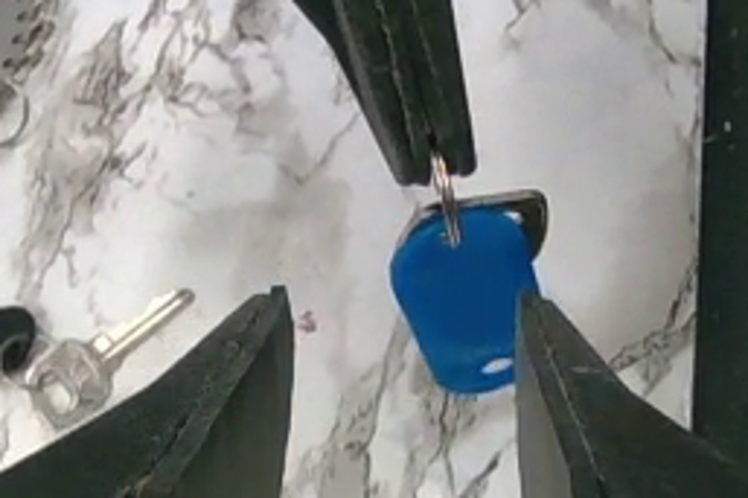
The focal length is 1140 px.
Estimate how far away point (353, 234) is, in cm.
33.8
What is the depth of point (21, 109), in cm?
39.5
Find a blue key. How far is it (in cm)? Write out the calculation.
Location: (458, 289)
Endpoints: (394, 292), (528, 292)
Apparent size = 528 - 394 = 134 px
True size ~ 2.0 cm
Distance from the camera = focal length * true size / apparent size = 1140 * 2.0 / 134 = 17.0 cm
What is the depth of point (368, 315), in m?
0.321
